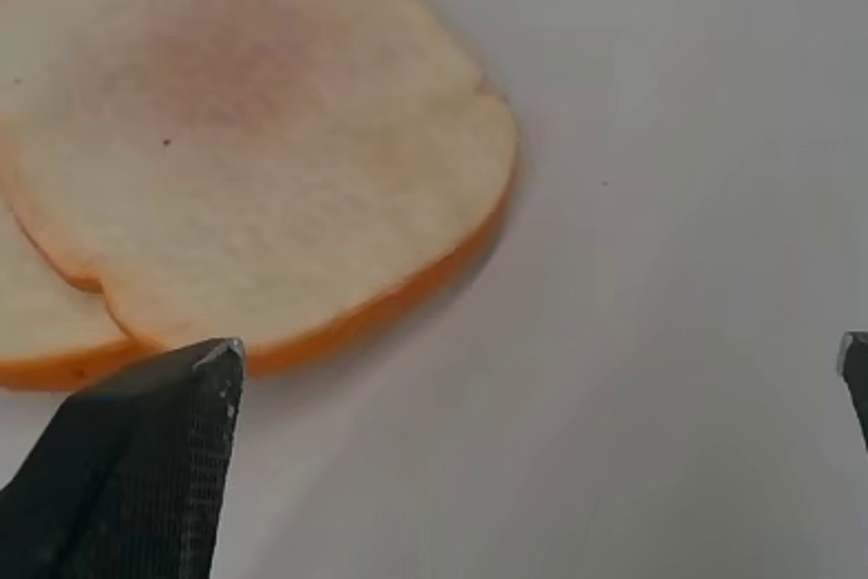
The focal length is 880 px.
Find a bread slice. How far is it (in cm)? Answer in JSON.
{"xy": [235, 129], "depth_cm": 19.2}
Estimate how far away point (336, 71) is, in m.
0.200
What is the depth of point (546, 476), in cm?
17.0
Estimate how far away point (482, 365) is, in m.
0.187
